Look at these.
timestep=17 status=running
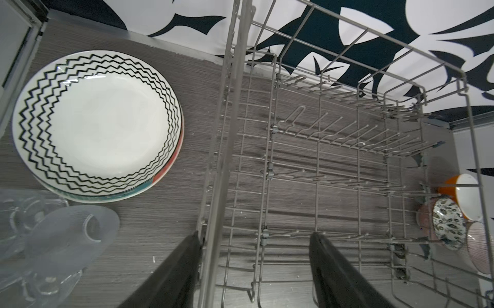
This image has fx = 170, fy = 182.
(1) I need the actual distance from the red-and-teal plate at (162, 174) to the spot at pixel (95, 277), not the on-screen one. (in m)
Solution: 0.177
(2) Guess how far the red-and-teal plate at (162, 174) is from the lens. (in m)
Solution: 0.272
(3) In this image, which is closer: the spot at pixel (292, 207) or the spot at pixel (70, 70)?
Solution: spot at pixel (70, 70)
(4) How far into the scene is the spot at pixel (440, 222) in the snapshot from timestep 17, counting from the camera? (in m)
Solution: 0.454
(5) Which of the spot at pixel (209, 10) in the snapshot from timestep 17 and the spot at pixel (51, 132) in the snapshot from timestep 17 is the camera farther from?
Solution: spot at pixel (209, 10) in the snapshot from timestep 17
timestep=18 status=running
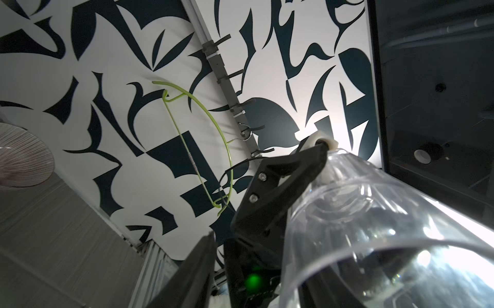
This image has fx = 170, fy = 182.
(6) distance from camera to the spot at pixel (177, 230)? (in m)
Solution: 0.614
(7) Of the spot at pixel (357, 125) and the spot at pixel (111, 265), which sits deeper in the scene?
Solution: spot at pixel (357, 125)
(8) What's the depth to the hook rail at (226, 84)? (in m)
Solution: 0.478
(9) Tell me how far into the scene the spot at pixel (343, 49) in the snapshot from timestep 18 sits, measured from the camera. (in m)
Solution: 0.559
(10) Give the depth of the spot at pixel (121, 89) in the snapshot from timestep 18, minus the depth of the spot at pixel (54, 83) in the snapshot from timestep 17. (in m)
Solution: 0.189
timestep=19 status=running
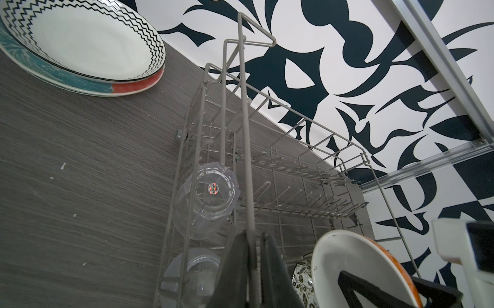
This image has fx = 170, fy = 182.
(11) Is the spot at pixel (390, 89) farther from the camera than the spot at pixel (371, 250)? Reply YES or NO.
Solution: YES
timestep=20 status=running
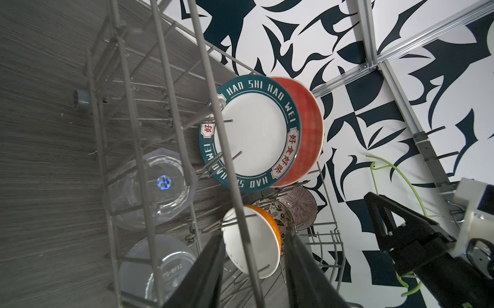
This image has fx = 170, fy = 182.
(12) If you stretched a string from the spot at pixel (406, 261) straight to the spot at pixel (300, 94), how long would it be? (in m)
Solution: 0.273
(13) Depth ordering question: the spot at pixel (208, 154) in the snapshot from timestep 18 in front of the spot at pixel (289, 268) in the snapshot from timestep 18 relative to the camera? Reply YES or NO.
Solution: NO
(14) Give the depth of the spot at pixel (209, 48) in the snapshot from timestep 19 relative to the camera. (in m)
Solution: 0.492
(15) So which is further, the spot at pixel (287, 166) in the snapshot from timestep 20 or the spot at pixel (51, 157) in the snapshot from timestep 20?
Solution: spot at pixel (287, 166) in the snapshot from timestep 20
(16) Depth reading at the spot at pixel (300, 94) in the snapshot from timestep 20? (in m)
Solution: 0.323
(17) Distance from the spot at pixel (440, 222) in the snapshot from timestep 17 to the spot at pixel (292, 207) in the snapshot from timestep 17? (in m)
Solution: 0.424
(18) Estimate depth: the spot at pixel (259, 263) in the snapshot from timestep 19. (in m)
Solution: 0.074
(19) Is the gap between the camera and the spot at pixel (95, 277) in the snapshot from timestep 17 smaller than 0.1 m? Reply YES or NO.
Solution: NO
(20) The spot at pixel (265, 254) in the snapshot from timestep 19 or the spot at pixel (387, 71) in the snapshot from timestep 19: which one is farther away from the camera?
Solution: spot at pixel (387, 71) in the snapshot from timestep 19
